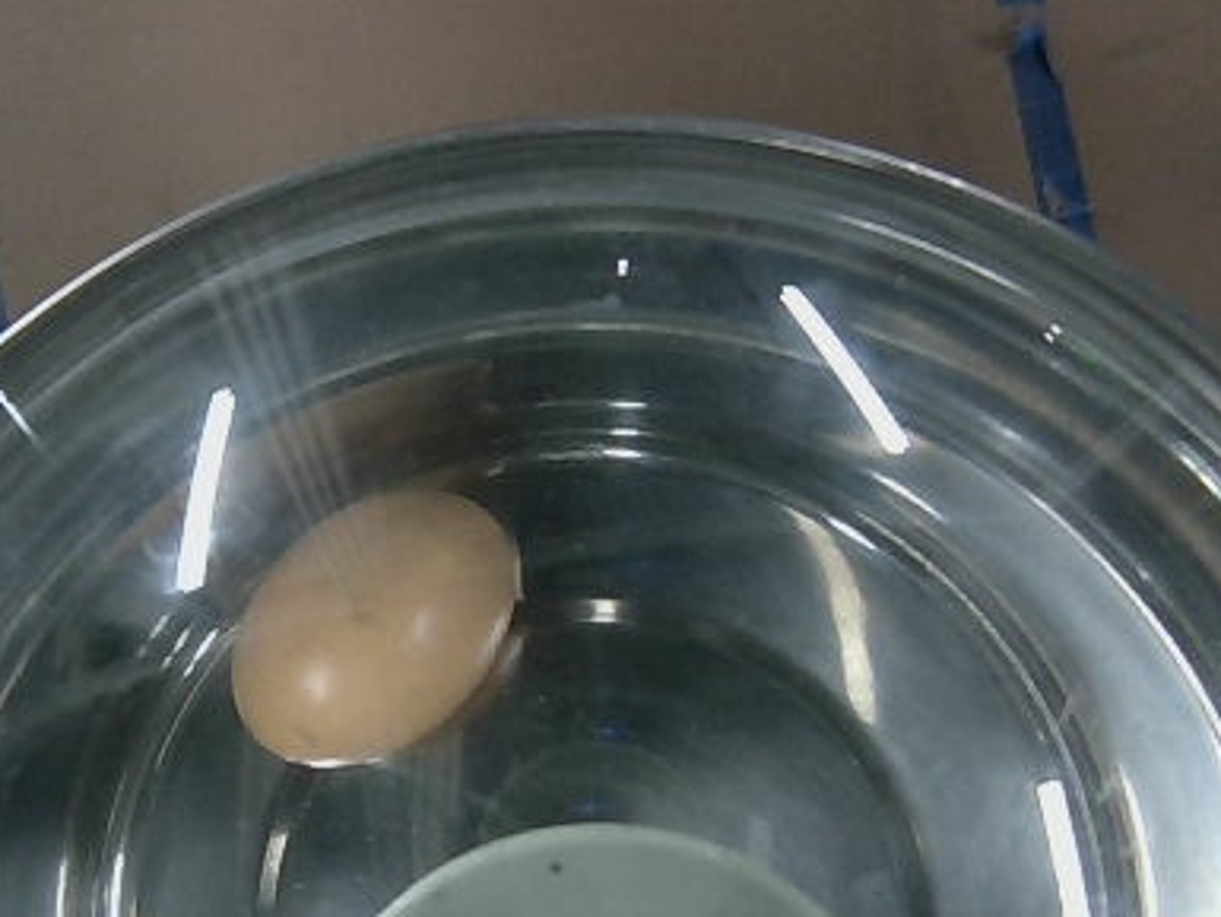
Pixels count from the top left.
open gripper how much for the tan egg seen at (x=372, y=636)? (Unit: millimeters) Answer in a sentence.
Width-wise, the tan egg seen at (x=372, y=636) comes in at 59 millimeters.
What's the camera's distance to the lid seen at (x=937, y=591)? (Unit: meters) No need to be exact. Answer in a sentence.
The camera sees the lid seen at (x=937, y=591) at a depth of 0.24 meters.
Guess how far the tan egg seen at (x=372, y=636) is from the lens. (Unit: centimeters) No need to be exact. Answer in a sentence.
In camera coordinates, the tan egg seen at (x=372, y=636) has a depth of 26 centimeters.
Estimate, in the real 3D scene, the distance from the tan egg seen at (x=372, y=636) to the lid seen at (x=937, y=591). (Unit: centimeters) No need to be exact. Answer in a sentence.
Between the tan egg seen at (x=372, y=636) and the lid seen at (x=937, y=591), the distance is 10 centimeters.
